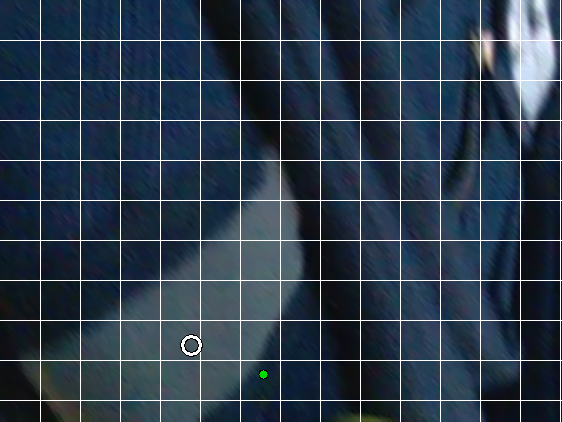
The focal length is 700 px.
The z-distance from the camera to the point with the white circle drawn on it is 6.8cm.
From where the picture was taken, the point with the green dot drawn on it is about 7.4cm away.
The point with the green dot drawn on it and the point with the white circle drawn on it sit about 1.0cm from each other.
